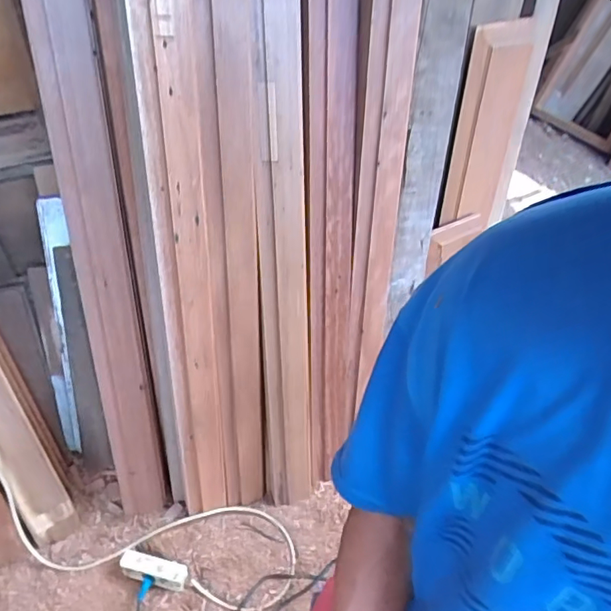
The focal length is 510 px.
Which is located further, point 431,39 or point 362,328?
point 362,328

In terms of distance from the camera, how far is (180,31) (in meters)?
0.835

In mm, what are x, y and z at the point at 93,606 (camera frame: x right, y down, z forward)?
(-492, 700, 1191)

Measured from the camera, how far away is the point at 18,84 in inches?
44.59

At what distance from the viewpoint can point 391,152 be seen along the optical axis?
1111mm

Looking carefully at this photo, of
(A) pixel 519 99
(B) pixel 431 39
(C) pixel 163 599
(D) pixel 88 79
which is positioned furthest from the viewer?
(A) pixel 519 99

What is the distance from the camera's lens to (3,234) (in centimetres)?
128.1

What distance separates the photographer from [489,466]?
0.931ft

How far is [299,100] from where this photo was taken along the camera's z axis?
1.160 metres

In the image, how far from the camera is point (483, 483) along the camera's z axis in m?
0.296

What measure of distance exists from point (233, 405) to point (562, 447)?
1.053 m

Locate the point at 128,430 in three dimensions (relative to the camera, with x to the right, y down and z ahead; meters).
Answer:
(-0.426, 0.300, 1.233)

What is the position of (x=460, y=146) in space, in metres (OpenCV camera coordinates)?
(0.381, -0.389, 1.260)

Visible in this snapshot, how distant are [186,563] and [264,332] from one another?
60.8 centimetres

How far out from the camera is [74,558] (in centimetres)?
125.1

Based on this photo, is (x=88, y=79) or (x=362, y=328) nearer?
(x=88, y=79)

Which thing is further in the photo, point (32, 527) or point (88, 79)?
point (32, 527)

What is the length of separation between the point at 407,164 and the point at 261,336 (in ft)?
1.690

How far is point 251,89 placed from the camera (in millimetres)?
968

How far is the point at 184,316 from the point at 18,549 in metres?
0.741

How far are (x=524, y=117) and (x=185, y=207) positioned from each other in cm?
100.1

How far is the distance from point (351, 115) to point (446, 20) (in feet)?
0.876

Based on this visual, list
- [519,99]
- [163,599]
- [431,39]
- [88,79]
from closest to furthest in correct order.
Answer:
[88,79] → [431,39] → [163,599] → [519,99]
